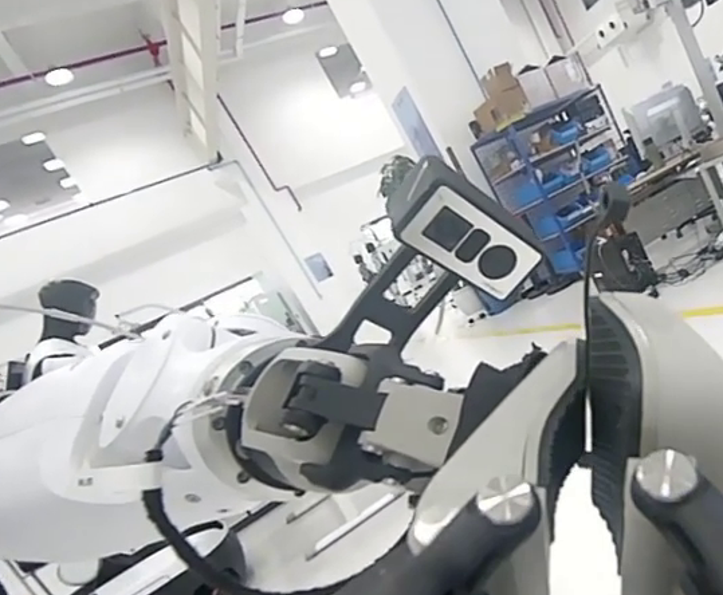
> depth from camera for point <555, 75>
4.84 metres
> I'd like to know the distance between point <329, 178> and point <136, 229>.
1.99 metres
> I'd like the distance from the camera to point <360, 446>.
0.20 metres
